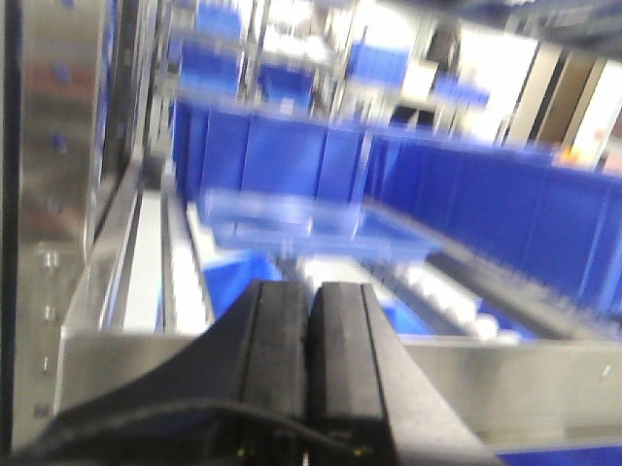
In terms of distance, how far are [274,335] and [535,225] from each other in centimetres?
69.8

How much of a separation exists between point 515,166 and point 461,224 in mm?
140

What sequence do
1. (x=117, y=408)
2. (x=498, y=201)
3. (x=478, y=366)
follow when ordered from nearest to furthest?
(x=117, y=408) → (x=478, y=366) → (x=498, y=201)

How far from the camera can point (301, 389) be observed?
7.6 cm

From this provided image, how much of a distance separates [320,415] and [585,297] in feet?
2.142

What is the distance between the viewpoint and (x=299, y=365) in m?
0.081

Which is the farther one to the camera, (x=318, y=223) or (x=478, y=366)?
(x=318, y=223)

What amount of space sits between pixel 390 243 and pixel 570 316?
0.794 feet

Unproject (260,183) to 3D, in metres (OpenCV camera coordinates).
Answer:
(-0.066, -0.050, 0.826)

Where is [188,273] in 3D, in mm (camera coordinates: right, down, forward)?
(-119, 66, 513)

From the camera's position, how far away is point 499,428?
0.409 metres

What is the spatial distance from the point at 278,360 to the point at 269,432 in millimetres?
13

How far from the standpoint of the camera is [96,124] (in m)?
0.349

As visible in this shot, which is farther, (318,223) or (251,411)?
(318,223)

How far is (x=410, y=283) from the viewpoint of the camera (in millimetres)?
677

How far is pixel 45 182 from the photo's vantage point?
0.349 meters

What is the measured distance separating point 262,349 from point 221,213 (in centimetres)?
65.0

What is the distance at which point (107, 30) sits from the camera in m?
0.324

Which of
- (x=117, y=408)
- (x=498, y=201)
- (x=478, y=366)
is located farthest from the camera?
(x=498, y=201)

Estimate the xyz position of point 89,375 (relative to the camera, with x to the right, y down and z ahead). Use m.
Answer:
(-0.131, 0.103, 0.304)

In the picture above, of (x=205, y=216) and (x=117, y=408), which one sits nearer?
(x=117, y=408)

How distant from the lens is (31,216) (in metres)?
0.350

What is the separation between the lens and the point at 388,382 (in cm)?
7.8
